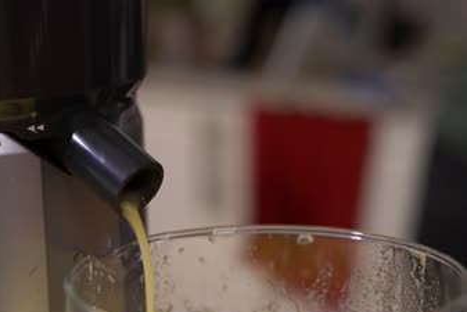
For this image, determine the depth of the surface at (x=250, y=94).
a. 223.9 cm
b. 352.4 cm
b
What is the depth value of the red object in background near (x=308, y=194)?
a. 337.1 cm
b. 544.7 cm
a
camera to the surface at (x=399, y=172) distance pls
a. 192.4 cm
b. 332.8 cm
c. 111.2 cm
b
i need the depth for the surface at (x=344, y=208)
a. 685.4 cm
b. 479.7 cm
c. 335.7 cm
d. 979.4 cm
c
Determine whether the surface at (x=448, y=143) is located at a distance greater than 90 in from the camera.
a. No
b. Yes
b
